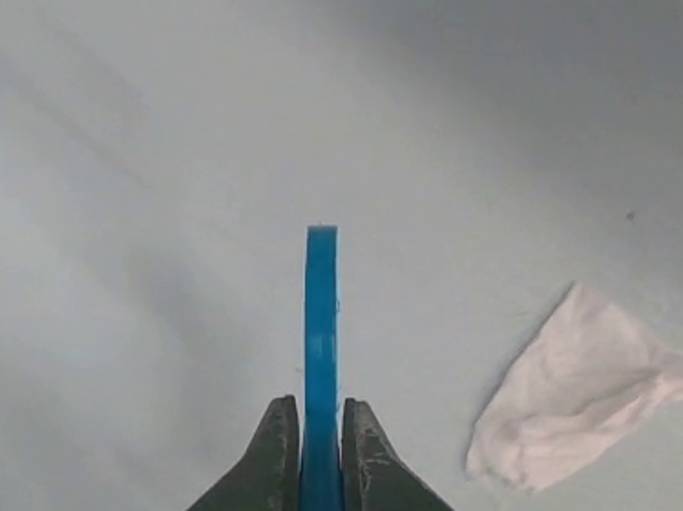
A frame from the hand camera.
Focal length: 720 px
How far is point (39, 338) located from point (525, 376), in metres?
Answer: 0.246
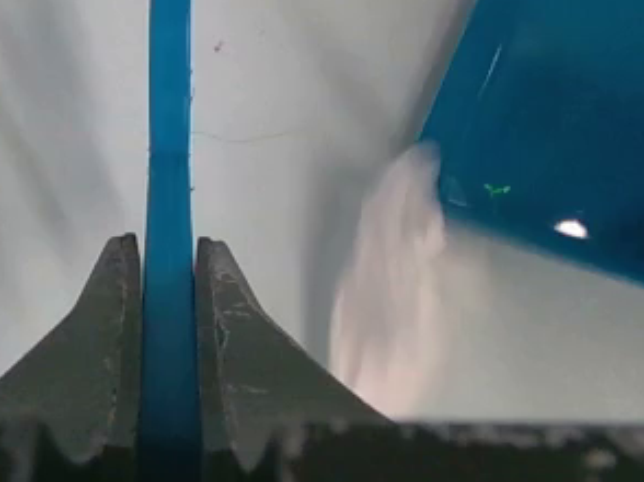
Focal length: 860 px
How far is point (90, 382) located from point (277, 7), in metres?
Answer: 0.233
